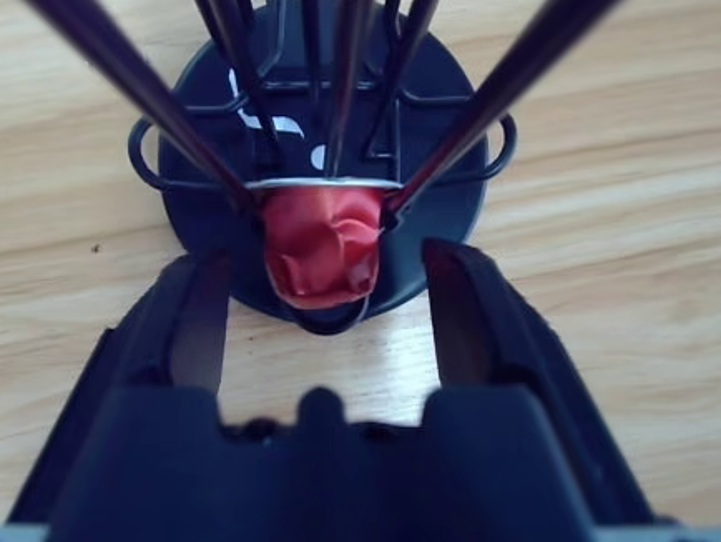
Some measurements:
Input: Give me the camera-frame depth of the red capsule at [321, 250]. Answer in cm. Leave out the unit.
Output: 10
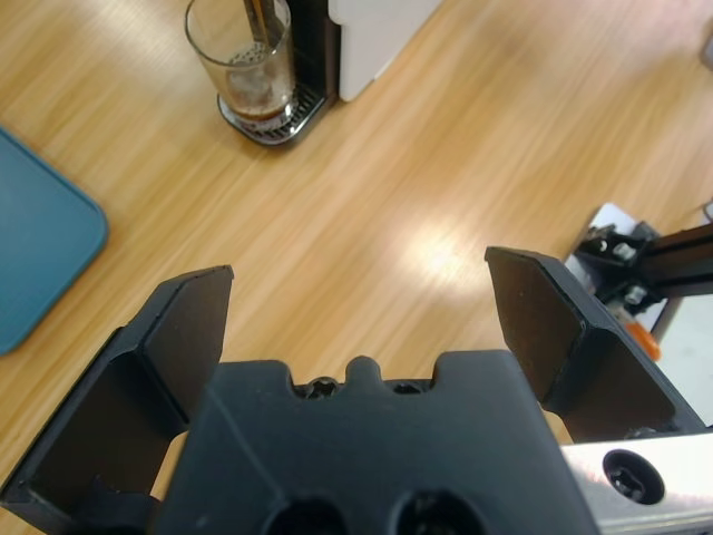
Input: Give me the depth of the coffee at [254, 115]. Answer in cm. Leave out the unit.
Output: 28
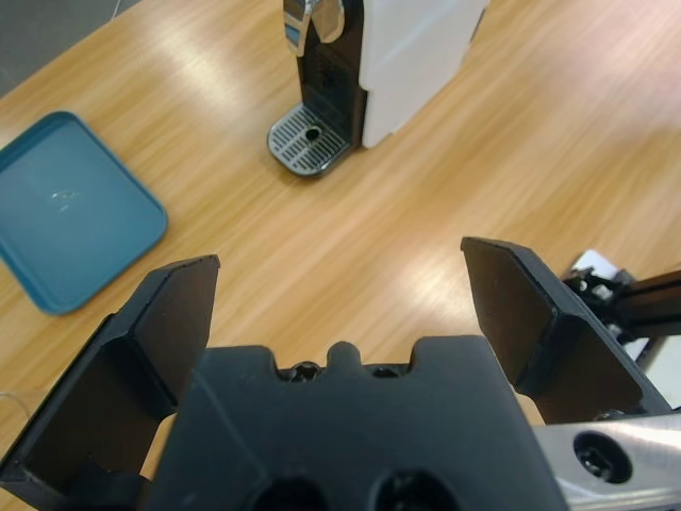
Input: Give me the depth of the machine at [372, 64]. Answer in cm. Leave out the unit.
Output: 27
